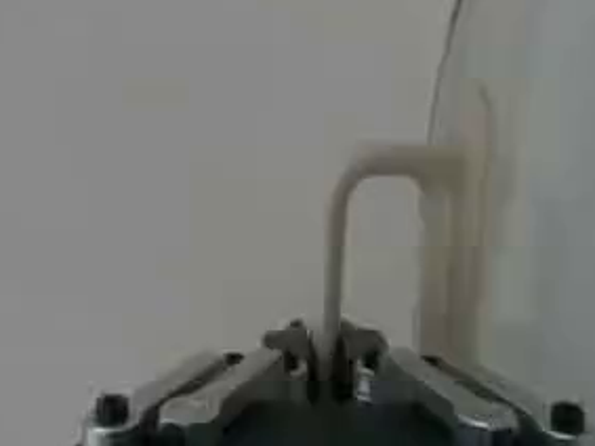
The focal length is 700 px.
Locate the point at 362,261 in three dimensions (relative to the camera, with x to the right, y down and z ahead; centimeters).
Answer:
(5.2, 3.0, 55.8)

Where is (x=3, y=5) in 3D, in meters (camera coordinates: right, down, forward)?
(-0.222, -0.164, 0.505)

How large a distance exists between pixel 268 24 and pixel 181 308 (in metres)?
0.237

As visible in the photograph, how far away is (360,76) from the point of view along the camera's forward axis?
1.693 ft

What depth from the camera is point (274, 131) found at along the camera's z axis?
1.737 ft

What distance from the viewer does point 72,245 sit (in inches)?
21.97

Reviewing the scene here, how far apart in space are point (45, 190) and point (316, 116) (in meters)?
0.222

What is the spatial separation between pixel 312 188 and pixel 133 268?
6.24 inches

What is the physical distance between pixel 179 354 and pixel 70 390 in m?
0.100

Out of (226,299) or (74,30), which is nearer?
(74,30)

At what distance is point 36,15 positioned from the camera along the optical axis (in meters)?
0.508

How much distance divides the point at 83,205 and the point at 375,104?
0.243 meters

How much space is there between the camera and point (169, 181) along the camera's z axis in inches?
21.34

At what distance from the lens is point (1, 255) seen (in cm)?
56.3

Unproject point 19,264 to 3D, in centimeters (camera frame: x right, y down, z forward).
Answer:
(-22.6, 3.3, 56.4)

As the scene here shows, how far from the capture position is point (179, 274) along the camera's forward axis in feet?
1.848

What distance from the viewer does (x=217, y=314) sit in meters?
0.572

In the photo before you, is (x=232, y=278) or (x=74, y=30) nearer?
(x=74, y=30)

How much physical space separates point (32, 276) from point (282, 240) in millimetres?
207

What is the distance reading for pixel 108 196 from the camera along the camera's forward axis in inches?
21.51
